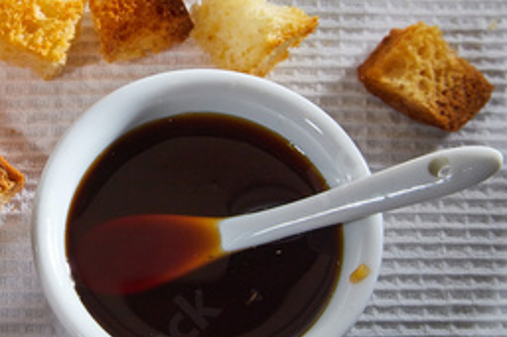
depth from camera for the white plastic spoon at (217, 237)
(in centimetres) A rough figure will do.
The camera is 32 centimetres from the white plastic spoon at (217, 237).
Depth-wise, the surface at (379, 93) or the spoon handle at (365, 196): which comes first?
The spoon handle at (365, 196), by the look of it.
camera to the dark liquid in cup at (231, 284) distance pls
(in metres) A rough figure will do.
0.32 metres.
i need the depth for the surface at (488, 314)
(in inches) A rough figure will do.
Depth: 14 inches.
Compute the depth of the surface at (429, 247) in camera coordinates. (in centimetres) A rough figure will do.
It's about 35 centimetres away.
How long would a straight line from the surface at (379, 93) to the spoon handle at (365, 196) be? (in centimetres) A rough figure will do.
6 centimetres or so.
